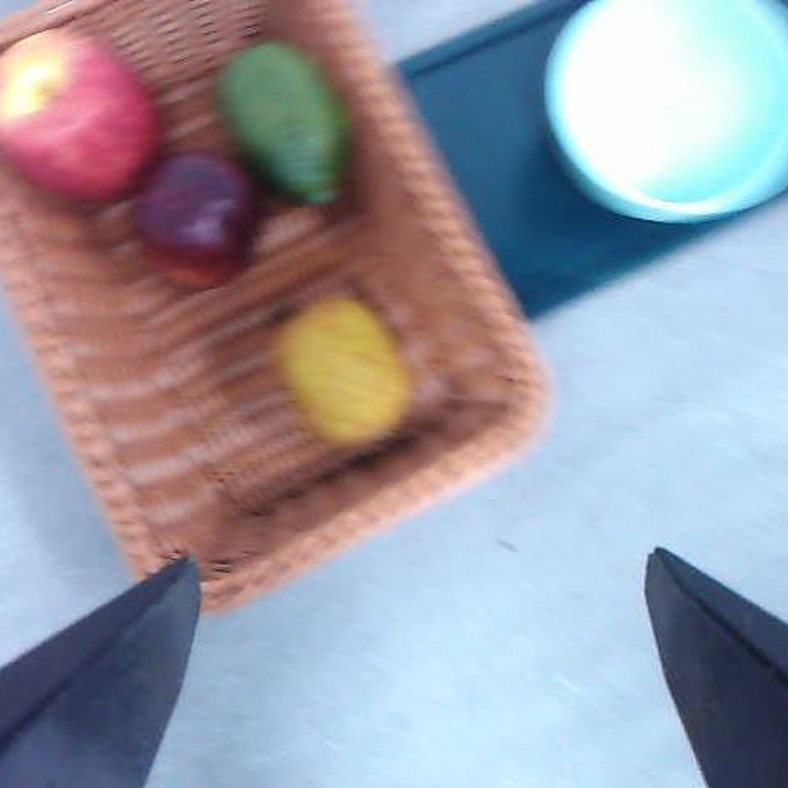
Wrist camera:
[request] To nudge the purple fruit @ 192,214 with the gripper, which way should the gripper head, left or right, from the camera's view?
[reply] left
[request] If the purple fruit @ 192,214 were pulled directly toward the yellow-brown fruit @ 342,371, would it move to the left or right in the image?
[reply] right
